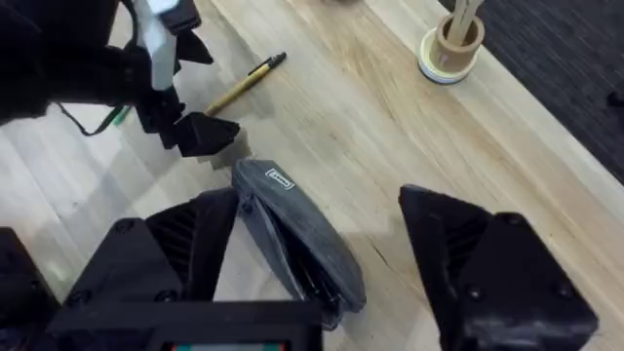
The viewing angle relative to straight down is 10°.
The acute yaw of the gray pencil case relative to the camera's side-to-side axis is 52°.
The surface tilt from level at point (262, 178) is 66°.
